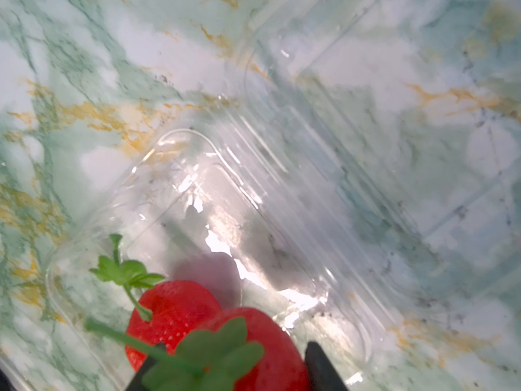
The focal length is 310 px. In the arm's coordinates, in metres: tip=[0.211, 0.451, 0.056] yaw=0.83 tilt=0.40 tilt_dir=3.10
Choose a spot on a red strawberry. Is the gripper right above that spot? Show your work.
Red strawberry: at (238, 388)
Where the gripper would land: (227, 360)
Offset right in the image: about 0.008 m
Offset up in the image: about 0.014 m (measured in the arm's xy plane; from this camera angle, the point appears below the landing spot)
Image right, in the arm's axes = (cos(yaw), sin(yaw)) = (cos(0.83), sin(0.83)) = (0.675, 0.738)
Image up, in the arm's axes = (-sin(yaw), cos(yaw)) = (-0.738, 0.675)
Move = offset right * image right + offset up * image up = 0.008 * (0.675, 0.738) + 0.014 * (-0.738, 0.675) = (-0.005, 0.015) m
Target = tip + move = (0.211, 0.451) + (-0.005, 0.015) = (0.206, 0.466) m
Length of the move = sqrt((-0.005)^2 + 0.015^2) = 0.016 m
Lined up (within 0.02 m)? 0.016 < 0.02, so yes
